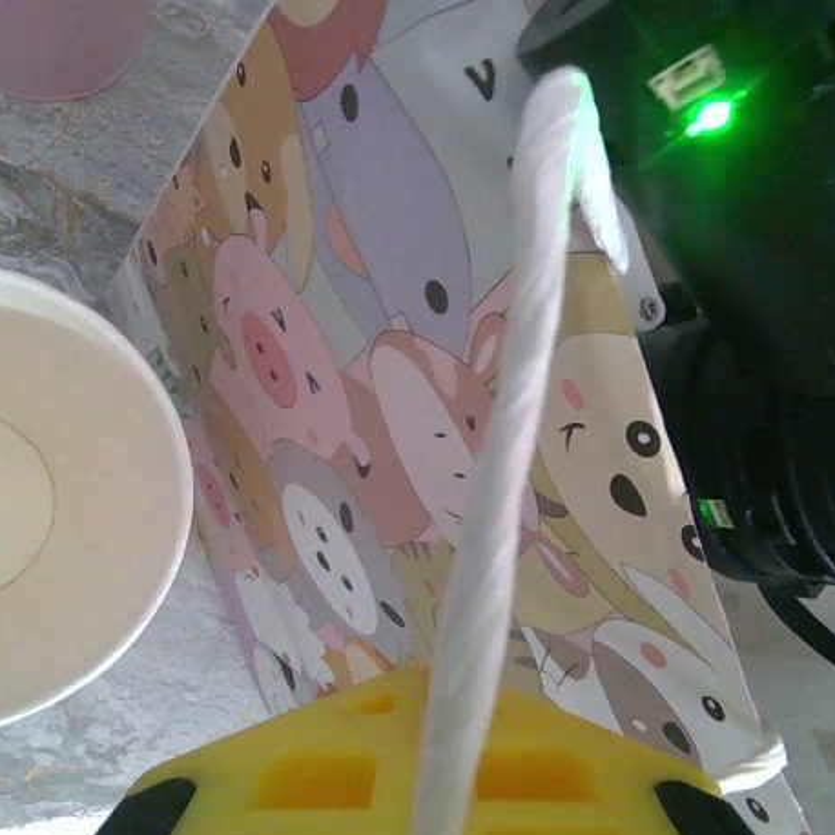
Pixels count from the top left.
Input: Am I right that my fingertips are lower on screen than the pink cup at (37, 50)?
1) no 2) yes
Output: 2) yes
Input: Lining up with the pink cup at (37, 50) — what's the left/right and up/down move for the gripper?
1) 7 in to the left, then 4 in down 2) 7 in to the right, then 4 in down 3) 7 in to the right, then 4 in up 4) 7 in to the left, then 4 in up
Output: 4) 7 in to the left, then 4 in up
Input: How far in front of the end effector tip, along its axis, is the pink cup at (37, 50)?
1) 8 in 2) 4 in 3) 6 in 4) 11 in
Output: 4) 11 in
